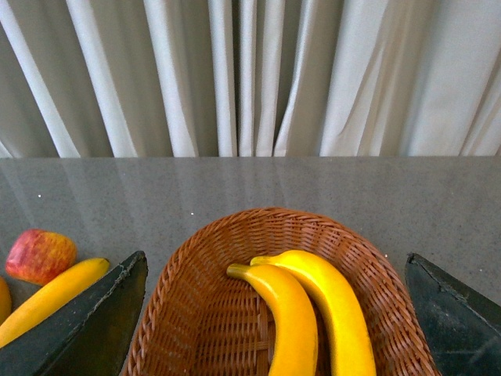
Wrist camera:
- remaining end effector advance to the apple @ <41, 254>, in millimetres? No need to be exact. Number only.
= 195
- Is the apple @ <41, 254> located on the left relative to the gripper in this image? Return a boolean.
= True
